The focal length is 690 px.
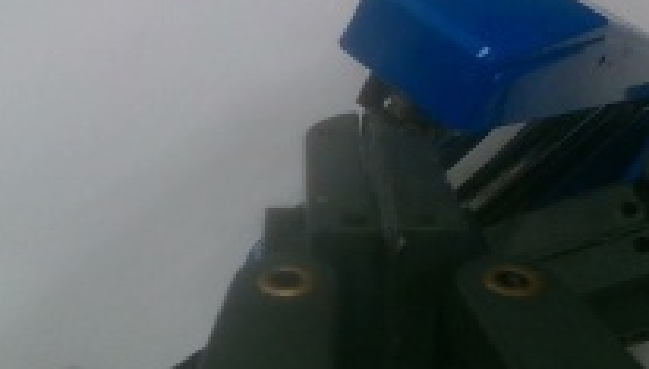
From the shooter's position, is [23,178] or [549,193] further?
[23,178]

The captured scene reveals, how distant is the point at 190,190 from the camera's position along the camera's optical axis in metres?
0.18

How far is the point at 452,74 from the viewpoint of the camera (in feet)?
0.36

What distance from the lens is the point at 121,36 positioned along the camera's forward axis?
0.21 m

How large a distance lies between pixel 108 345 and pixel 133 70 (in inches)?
3.41

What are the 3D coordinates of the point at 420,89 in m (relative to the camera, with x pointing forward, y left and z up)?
(0.115, -0.016, 0.016)

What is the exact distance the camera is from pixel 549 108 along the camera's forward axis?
13.0 cm

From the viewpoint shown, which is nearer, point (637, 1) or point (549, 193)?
point (549, 193)

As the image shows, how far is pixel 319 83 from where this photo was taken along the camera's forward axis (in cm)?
20.4

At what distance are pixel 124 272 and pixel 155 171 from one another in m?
0.03

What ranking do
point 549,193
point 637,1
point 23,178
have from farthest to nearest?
point 637,1, point 23,178, point 549,193

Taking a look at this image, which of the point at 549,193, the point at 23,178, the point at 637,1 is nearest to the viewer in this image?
the point at 549,193

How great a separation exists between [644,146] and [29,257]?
0.513 ft

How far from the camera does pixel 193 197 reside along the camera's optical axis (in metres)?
0.18

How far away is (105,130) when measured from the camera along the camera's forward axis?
0.618ft

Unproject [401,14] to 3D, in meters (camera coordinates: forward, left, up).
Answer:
(0.118, -0.013, 0.030)

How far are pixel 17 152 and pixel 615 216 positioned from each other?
149mm

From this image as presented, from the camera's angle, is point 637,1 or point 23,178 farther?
point 637,1

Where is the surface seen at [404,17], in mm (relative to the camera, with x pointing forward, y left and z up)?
(117, -14, 29)

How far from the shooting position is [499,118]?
11.1 centimetres

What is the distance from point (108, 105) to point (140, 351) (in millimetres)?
76

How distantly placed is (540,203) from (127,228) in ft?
0.32

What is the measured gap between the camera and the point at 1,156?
18.1 cm
